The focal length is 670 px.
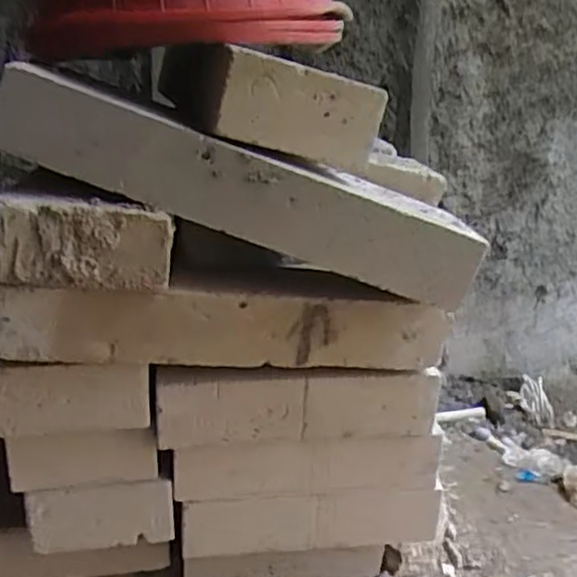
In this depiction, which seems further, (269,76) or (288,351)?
(288,351)

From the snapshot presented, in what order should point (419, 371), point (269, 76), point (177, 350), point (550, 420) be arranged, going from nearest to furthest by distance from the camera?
1. point (269, 76)
2. point (177, 350)
3. point (419, 371)
4. point (550, 420)

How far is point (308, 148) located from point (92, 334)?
354mm

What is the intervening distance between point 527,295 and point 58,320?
192.6cm

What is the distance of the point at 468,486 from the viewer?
137.4 centimetres

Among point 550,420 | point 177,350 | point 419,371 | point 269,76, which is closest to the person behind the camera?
point 269,76

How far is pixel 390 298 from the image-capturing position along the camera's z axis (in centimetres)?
87.5

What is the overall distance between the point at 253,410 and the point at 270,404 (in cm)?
2.6

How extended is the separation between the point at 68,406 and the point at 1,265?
21.3 cm

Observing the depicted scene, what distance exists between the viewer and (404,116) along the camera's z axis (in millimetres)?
2172

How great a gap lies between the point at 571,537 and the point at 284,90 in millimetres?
957

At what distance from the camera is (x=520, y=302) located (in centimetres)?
238.3

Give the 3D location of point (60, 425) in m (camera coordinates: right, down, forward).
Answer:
(-0.300, 0.180, 0.878)

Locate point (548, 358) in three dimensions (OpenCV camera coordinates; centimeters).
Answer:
(99.2, 26.6, 254.6)

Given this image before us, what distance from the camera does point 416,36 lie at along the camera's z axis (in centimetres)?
201.7

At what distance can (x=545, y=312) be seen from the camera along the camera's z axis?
8.231 feet

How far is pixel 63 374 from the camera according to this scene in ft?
2.79

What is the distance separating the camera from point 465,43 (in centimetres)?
210.3

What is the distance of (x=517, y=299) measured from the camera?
2.37 m

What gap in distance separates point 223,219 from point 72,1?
348 mm

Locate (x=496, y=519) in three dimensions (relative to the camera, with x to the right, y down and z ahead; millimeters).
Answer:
(394, 438, 1267)

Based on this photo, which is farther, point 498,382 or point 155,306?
point 498,382

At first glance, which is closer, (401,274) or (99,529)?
(401,274)
